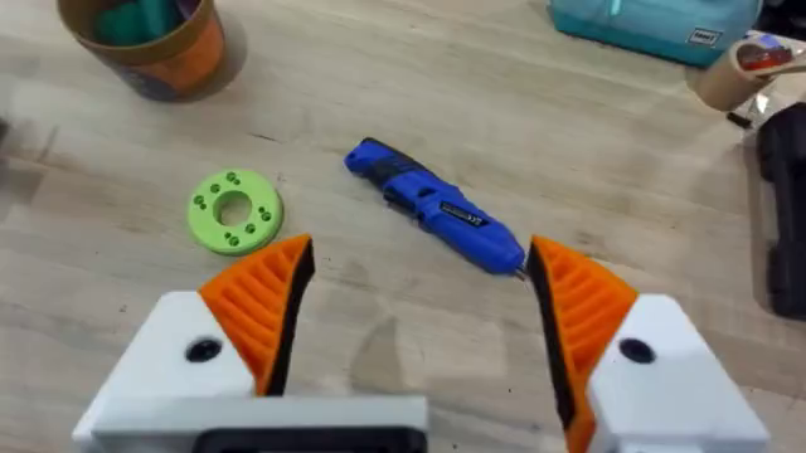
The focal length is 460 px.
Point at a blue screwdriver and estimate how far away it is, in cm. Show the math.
Location: (433, 206)
Opposite edges: (425, 229), (457, 187)
Apparent size = √((457 - 425)² + (229 - 187)²) = 53 px
Real size ≈ 5.4 cm
Depth = focal length · real size / apparent size = 460 · 5.4 / 53 = 46.9 cm
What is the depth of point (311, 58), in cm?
55.0
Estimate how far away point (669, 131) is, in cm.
54.8
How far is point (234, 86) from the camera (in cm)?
53.2
